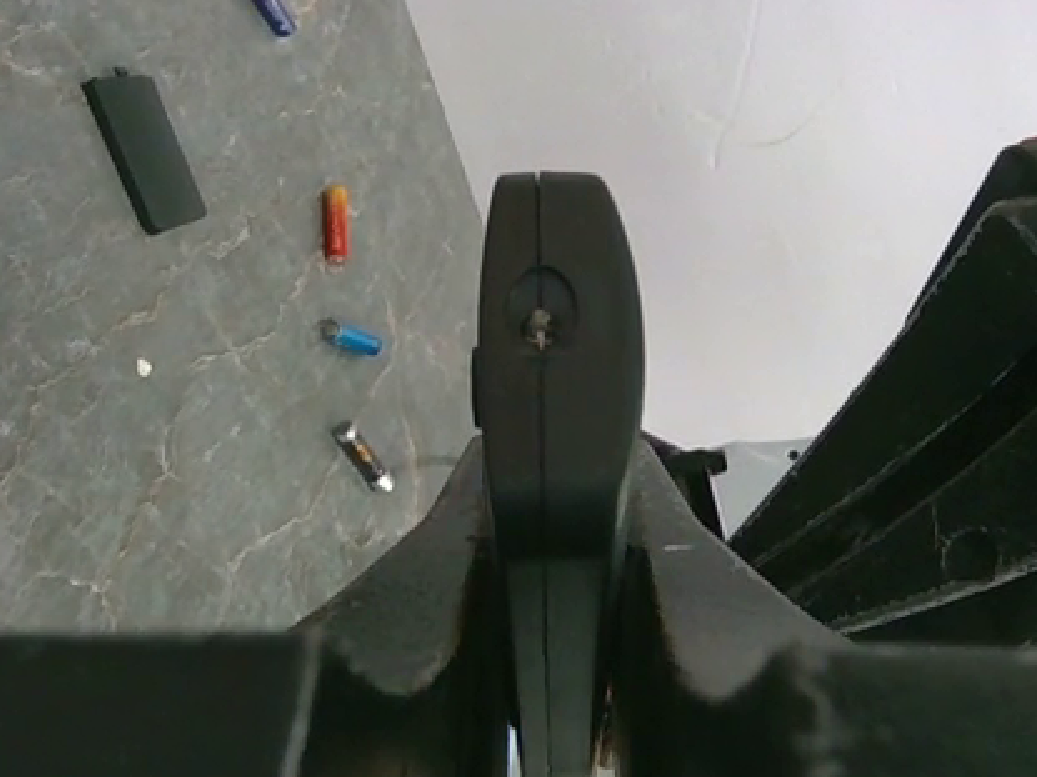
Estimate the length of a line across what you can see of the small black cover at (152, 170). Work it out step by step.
True size: about 6.0 cm
Endpoints: (112, 70), (176, 228)
Size in the image = sqrt((176 - 112)^2 + (228 - 70)^2) = 170 px
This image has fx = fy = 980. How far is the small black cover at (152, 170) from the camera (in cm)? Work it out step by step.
Distance = focal length * true size / size in the image = 980 * 6.0 / 170 = 34.6 cm
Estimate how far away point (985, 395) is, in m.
0.158
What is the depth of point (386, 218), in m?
0.581
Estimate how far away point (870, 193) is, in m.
0.781
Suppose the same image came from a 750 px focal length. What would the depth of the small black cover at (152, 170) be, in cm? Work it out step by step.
Distance = focal length * true size / size in the image = 750 * 6.0 / 170 = 26.5 cm
